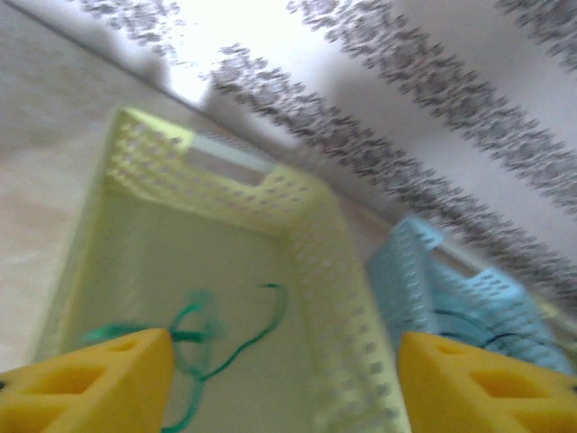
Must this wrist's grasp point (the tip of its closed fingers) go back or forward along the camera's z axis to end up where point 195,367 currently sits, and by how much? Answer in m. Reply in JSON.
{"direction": "forward", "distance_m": 0.154}

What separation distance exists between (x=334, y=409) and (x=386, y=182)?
14.77 inches

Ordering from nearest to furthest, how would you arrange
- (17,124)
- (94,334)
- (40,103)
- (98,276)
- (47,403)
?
(47,403) → (94,334) → (98,276) → (17,124) → (40,103)

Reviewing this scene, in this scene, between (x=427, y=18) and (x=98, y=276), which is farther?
(x=427, y=18)

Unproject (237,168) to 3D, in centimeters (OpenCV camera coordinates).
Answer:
(-4.3, -4.9, 33.8)

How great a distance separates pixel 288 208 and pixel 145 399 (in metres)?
0.299

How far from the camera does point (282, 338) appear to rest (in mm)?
305

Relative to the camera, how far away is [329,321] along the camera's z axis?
0.300 m

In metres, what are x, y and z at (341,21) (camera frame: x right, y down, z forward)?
(0.071, -0.240, 0.426)

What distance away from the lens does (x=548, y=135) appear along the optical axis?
0.494 m

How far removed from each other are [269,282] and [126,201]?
0.488ft

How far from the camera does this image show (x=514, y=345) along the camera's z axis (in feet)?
1.424

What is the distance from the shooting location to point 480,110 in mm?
480

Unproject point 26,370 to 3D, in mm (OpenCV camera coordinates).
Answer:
(-50, 29, 68)

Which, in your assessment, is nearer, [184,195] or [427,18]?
[184,195]

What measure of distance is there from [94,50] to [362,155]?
1.298ft

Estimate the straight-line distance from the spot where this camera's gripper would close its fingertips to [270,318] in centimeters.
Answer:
22.5

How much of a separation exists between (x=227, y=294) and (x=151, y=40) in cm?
35.0

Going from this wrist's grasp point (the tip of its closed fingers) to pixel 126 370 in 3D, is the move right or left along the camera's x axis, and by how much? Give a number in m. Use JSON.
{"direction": "left", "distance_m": 0.031}

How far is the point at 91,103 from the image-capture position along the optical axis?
381 mm

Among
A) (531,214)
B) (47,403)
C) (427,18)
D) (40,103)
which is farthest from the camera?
(531,214)

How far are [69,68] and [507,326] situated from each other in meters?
0.622

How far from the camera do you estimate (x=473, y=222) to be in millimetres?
592

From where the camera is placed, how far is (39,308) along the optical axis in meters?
0.221

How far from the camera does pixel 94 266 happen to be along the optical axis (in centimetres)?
25.6

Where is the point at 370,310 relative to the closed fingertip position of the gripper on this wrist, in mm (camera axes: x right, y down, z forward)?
(65, 34, 171)

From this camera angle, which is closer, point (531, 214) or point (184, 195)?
point (184, 195)
